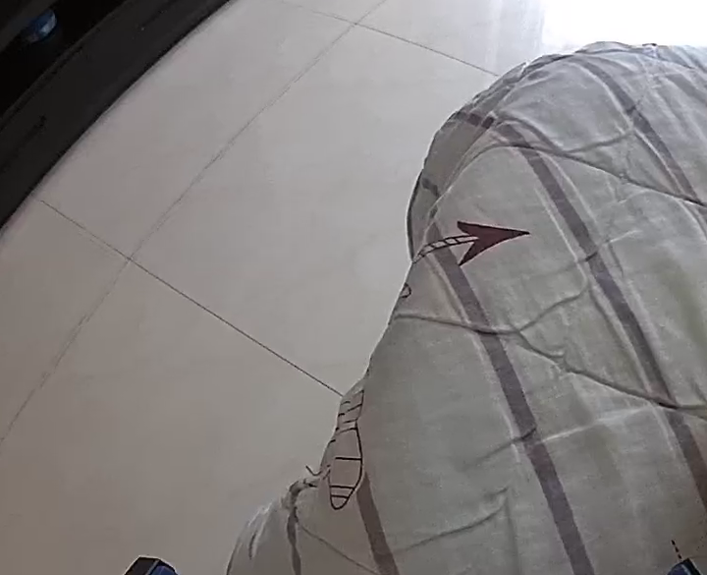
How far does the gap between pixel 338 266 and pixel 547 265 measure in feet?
2.799

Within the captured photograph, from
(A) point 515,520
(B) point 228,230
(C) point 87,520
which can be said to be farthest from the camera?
(B) point 228,230

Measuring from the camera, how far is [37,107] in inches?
46.62

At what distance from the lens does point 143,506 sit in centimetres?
94.2

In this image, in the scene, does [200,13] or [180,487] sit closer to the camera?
[180,487]

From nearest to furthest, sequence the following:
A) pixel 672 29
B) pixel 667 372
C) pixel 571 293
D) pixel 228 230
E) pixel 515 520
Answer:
pixel 515 520
pixel 667 372
pixel 571 293
pixel 228 230
pixel 672 29

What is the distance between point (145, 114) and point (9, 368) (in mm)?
654

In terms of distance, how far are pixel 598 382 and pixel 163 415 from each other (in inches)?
35.96

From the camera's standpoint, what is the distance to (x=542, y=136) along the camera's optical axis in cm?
29.4

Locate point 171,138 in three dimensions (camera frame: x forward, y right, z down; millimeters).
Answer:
(1308, -413, -347)

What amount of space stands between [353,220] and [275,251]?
0.157 m

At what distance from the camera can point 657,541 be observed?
0.645ft

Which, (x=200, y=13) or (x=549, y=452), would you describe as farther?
(x=200, y=13)

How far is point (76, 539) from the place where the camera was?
928 mm

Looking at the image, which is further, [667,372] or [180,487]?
[180,487]

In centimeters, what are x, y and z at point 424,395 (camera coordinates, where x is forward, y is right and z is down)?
(23.8, 2.8, 4.3)

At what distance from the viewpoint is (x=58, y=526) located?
94.2cm

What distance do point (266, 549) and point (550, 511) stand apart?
15.9 cm

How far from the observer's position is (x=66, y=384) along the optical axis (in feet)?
3.494

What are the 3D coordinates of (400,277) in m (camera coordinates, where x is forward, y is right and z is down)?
(1.078, 0.082, -0.018)

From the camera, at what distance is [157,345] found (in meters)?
1.076

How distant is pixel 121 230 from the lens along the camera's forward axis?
3.965 feet

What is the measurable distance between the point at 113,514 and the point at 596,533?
3.107ft
